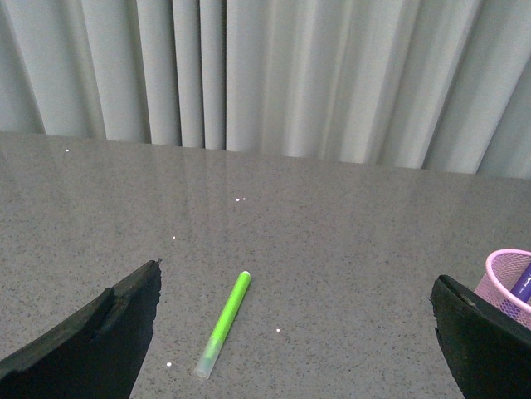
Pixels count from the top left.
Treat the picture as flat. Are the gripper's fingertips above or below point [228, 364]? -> above
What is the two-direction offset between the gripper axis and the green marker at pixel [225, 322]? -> left: 51 millimetres / down: 212 millimetres
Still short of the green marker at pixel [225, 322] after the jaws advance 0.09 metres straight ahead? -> yep
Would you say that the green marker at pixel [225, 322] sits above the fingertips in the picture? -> nope
